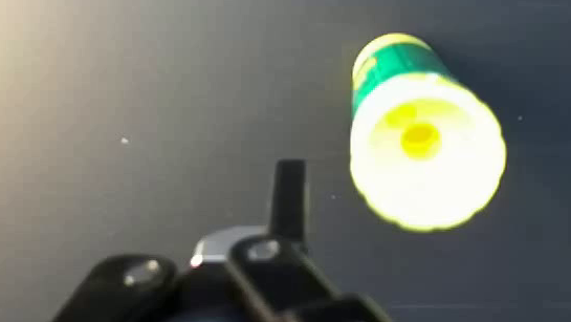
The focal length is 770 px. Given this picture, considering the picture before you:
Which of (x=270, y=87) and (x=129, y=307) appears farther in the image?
(x=270, y=87)

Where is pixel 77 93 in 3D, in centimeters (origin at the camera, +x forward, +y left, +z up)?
(28.0, 7.5, 2.4)

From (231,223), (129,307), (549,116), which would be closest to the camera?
(129,307)

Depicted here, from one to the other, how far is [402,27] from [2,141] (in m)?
0.151

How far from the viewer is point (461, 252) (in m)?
0.278

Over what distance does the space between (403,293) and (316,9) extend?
0.108m

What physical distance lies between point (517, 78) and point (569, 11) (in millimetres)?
29

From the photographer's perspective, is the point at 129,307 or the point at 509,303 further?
the point at 509,303

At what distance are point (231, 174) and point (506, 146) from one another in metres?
0.099

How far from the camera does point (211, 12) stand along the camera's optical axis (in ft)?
0.883

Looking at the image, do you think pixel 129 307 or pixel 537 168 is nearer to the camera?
pixel 129 307

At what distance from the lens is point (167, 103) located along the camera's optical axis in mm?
278

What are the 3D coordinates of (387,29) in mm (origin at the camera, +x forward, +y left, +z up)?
(264, -35, 46)

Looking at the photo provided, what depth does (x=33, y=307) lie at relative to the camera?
299 millimetres

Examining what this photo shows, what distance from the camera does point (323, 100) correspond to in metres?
0.272

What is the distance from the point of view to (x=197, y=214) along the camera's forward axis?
0.935 ft

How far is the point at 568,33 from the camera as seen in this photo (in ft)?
0.849

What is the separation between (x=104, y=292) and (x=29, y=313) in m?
0.204

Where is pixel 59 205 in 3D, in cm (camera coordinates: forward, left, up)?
(28.9, 8.4, -1.6)

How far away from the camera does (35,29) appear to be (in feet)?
0.906

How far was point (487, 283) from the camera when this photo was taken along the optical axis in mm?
279

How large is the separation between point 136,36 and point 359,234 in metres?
0.107

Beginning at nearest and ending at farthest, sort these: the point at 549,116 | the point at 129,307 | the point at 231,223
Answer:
the point at 129,307 < the point at 549,116 < the point at 231,223
